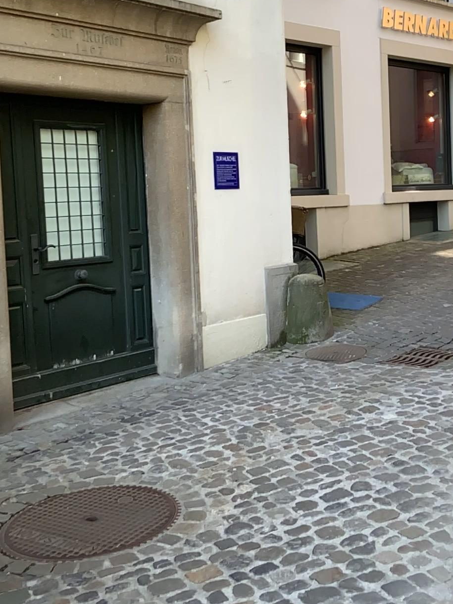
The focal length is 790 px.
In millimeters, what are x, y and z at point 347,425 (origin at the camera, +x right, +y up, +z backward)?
(639, -648, -4197)

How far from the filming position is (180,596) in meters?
2.65

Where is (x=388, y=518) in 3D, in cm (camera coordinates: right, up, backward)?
(62, -83, -308)

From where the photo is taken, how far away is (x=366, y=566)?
2.74 m

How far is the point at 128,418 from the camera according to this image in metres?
4.71

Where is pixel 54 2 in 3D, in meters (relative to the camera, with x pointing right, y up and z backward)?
(-1.02, 1.78, -4.66)

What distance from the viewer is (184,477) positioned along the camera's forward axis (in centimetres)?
373

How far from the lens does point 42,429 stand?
461 centimetres

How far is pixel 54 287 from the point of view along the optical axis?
16.4 feet

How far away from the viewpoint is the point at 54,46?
184 inches

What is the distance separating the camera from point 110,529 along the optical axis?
320 cm

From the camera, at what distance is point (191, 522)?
3.23m
